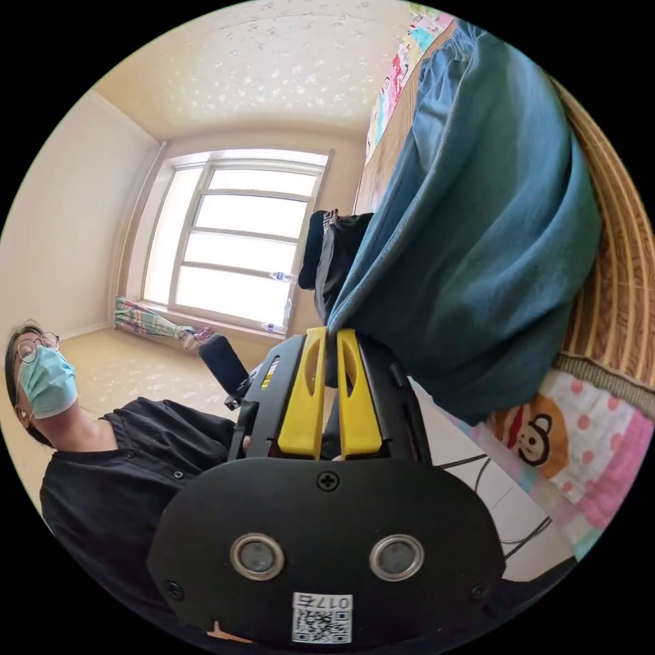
Q1. Depth reading at pixel (220, 400)? A rough figure will do.
A1. 1.3 m.

Q2. What's the distance to pixel (287, 235) from the camera position? A rough figure will do.
A2. 1.9 m.

Q3. Need the camera-distance difference: pixel (202, 250) minus pixel (358, 396). A rough figure will do.
A3. 1.9 m.

Q4. Going by depth from the camera, is pixel (265, 421) the nearer one relative to pixel (241, 303)? Yes or no?
A4. Yes.

Q5. What's the distance to pixel (275, 270) from the camera position? A rough figure will do.
A5. 2.0 m.

Q6. Distance between pixel (287, 235) and pixel (202, 250) please
A rough figure will do.
A6. 1.1 m.

Q7. what is distance between pixel (275, 270) and pixel (358, 396)
A rough figure will do.
A7. 2.2 m.

